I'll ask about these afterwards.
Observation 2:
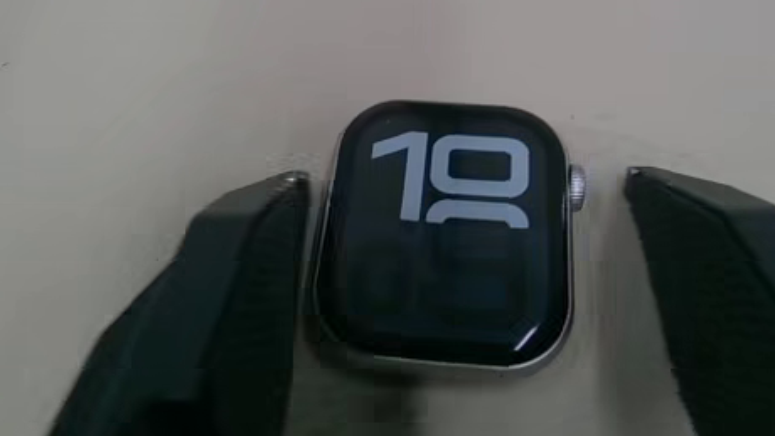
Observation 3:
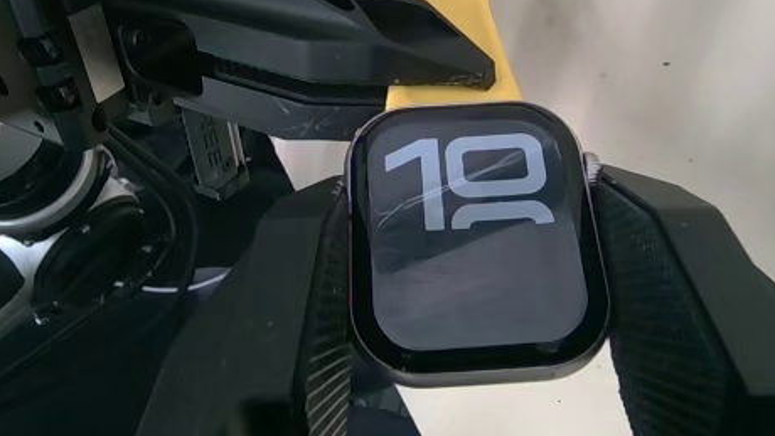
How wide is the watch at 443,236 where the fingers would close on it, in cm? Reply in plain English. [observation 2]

About 3.6 cm, judging by the image.

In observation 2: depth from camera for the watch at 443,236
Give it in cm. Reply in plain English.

It's roughly 9.4 cm from the lens.

